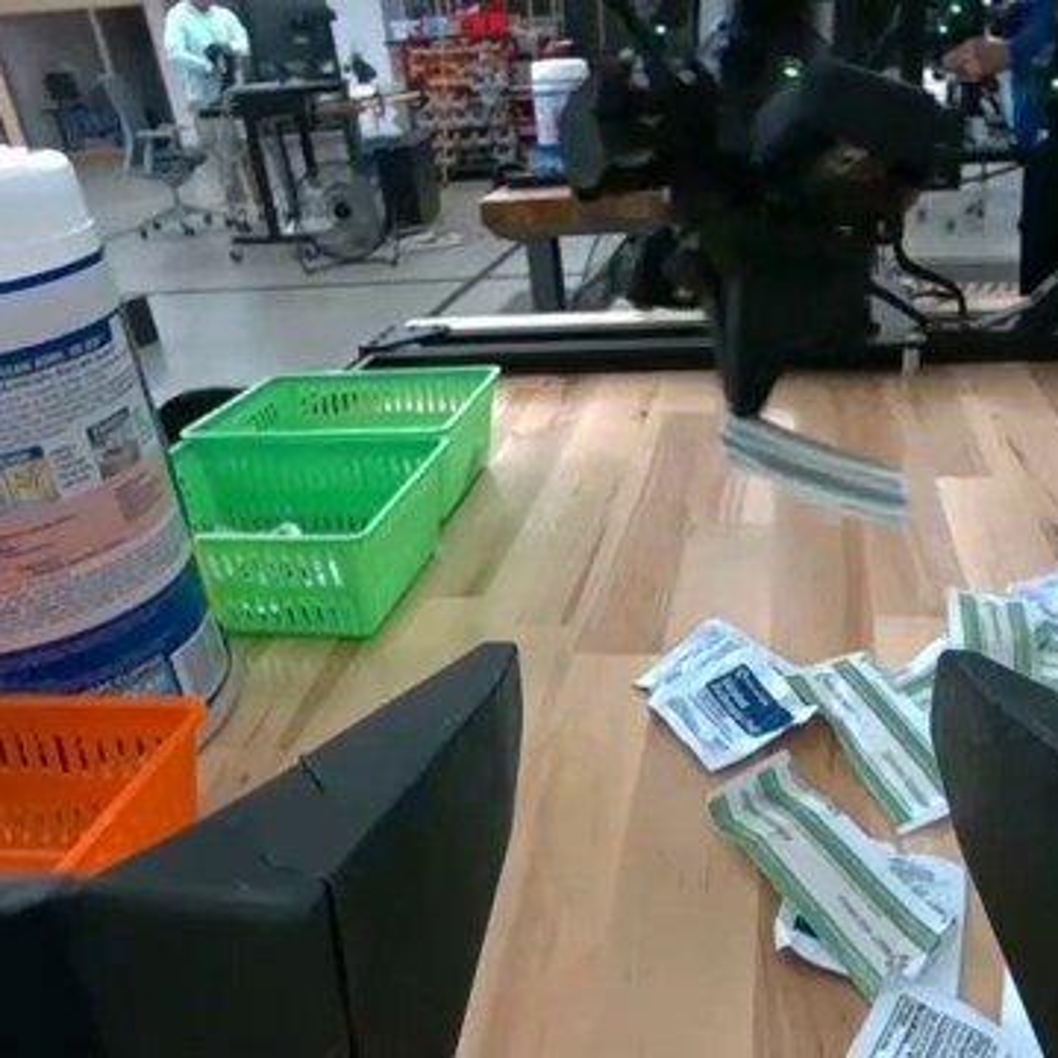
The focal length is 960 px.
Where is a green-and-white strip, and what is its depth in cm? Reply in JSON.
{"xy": [877, 927], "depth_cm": 27.4}
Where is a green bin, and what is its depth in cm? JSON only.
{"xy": [315, 504], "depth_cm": 52.5}
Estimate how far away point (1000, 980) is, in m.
0.26
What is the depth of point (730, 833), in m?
0.31
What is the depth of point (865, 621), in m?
0.42
